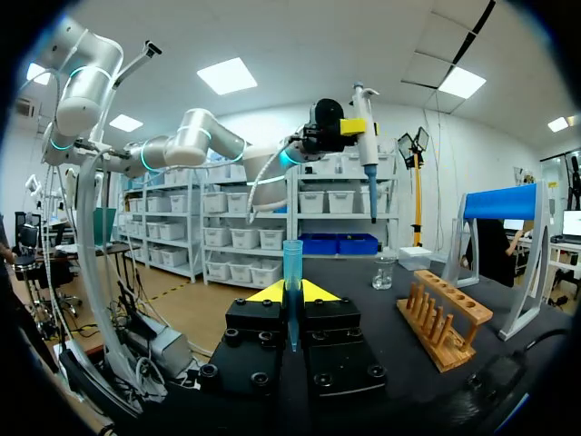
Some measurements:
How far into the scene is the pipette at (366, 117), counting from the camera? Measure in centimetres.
Depth: 25.0 centimetres.

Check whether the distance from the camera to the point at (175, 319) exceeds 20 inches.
yes

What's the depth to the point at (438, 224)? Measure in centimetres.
About 215.3 centimetres from the camera.

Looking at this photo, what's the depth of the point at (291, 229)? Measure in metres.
The point at (291, 229) sits about 2.034 metres away.

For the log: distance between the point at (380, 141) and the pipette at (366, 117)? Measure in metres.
Close to 2.513 metres.

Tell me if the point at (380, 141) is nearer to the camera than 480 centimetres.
yes

